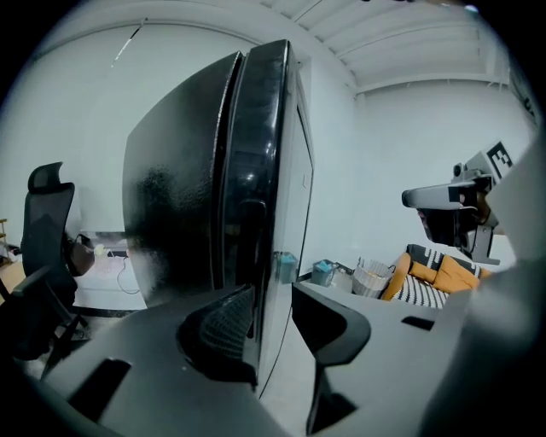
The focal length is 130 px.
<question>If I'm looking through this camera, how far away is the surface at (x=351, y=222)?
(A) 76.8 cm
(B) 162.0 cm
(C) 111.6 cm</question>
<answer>(B) 162.0 cm</answer>
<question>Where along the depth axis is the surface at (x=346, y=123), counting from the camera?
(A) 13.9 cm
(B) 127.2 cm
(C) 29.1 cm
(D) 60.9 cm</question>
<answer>(B) 127.2 cm</answer>
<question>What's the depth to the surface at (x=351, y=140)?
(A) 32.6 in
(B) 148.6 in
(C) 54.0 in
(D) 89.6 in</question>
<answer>(C) 54.0 in</answer>
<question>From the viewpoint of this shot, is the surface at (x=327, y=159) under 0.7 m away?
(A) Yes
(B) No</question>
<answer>(B) No</answer>
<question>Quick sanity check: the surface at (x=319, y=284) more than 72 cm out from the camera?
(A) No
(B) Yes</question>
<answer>(B) Yes</answer>
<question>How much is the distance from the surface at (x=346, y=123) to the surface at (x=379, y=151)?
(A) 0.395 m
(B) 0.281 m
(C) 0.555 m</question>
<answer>(C) 0.555 m</answer>
